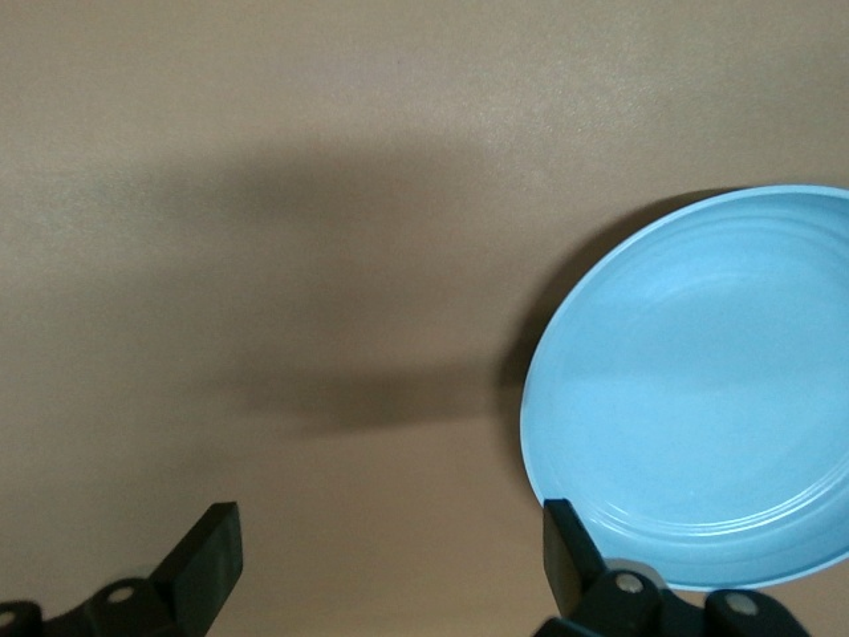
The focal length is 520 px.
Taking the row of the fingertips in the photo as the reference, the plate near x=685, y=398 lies above it.
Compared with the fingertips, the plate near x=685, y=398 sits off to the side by 13 cm to the right.
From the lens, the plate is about 24 cm away.
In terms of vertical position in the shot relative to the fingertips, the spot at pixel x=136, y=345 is further up.
